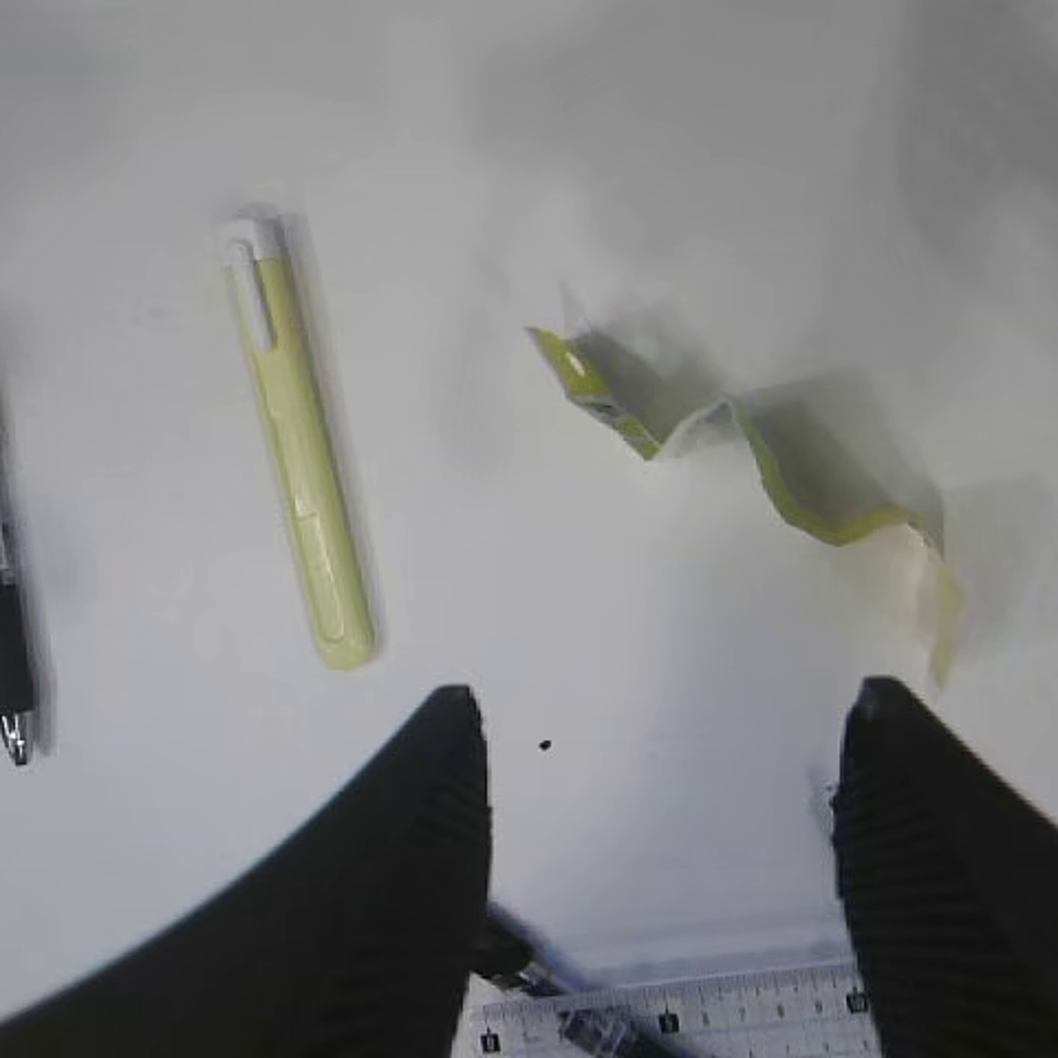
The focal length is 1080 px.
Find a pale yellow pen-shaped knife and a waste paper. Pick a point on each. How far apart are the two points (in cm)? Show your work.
Pale yellow pen-shaped knife: at (298, 466), depth ≈ 30.8 cm
Waste paper: at (750, 441), depth ≈ 28.1 cm
Offset in the image plane ≈ 12.7 cm
Depth offset = 30.8 - 28.1 = 2.7 cm
Straight-line distance = sqrt(offset in the image plane^2 + depth offset^2) = sqrt(12.7^2 + 2.7^2) = 13.0 cm
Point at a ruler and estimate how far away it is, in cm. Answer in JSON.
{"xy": [684, 1012], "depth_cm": 28.8}
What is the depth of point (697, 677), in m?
0.295
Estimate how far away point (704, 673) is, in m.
0.294
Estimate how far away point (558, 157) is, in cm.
29.6
